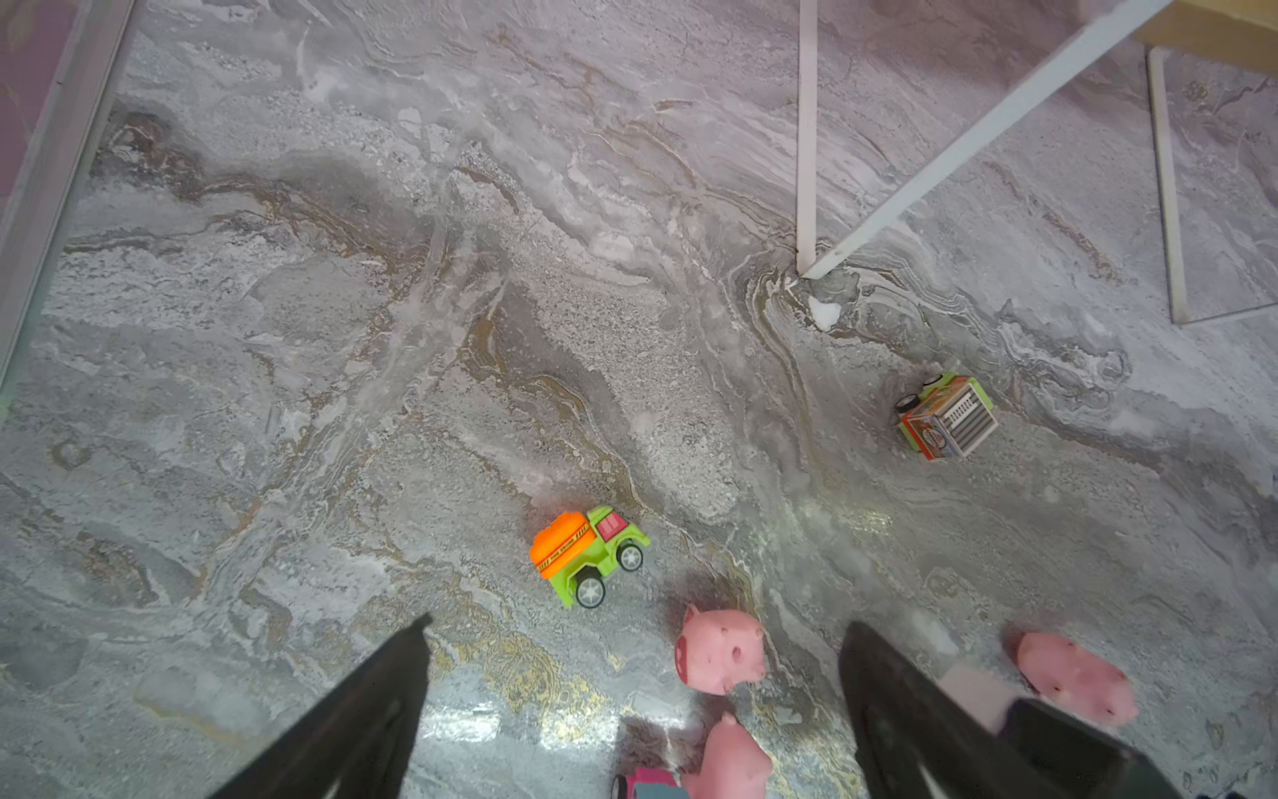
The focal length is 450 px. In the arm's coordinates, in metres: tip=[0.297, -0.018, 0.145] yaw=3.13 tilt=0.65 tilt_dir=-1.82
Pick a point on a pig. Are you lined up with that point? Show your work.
Pig: pixel (1080, 680)
Spot straight below the gripper: (590, 554)
Gap right in the image ~ 0.254 m
Gap up in the image ~ -0.067 m
Image right, in the arm's axes = (cos(yaw), sin(yaw)) = (cos(3.13), sin(3.13)) = (-1.000, 0.012)
Image up, in the arm's axes = (-sin(yaw), cos(yaw)) = (-0.012, -1.000)
Move = gap right * image right + gap up * image up = 0.254 * (-1.000, 0.012) + (-0.067) * (-0.012, -1.000) = (-0.253, 0.070) m
New position = tip + move = (0.297, -0.018) + (-0.253, 0.070) = (0.044, 0.052) m
Length of the move = sqrt((-0.253)**2 + 0.070**2) = 0.263 m
Lined up (within 0.02 m)? 0.263 >= 0.02, so no
